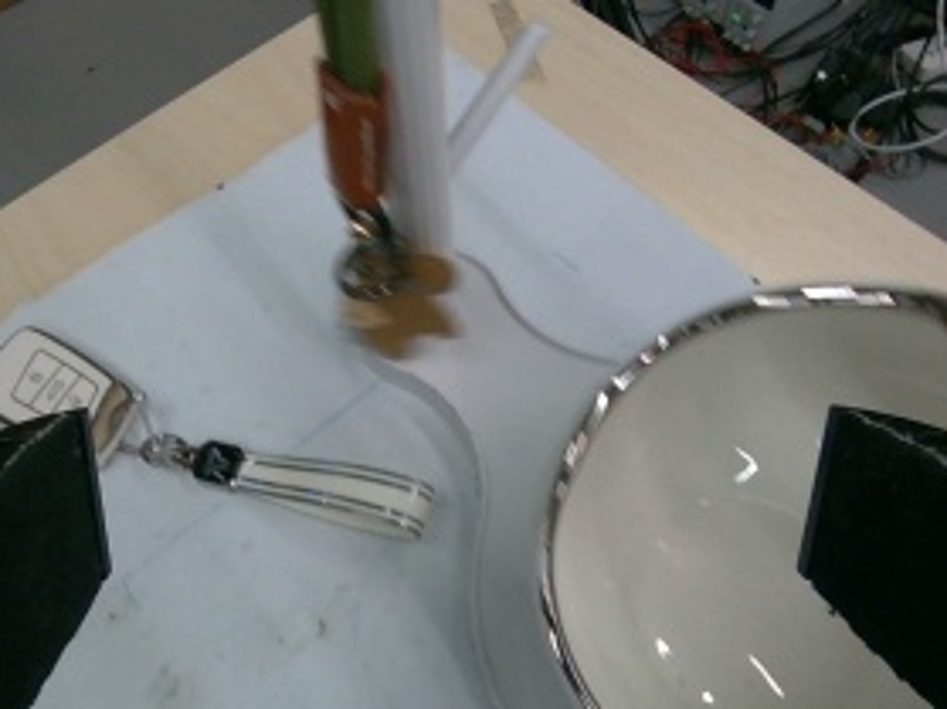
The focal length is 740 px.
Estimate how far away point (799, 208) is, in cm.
31.9
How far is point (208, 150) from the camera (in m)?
0.38
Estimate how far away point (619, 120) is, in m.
0.35
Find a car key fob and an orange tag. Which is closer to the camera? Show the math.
Car key fob: at (42, 381), depth ≈ 28.8 cm
Orange tag: at (354, 127), depth ≈ 17.2 cm
Compare the depths: 17.2 < 28.8
Closer: orange tag
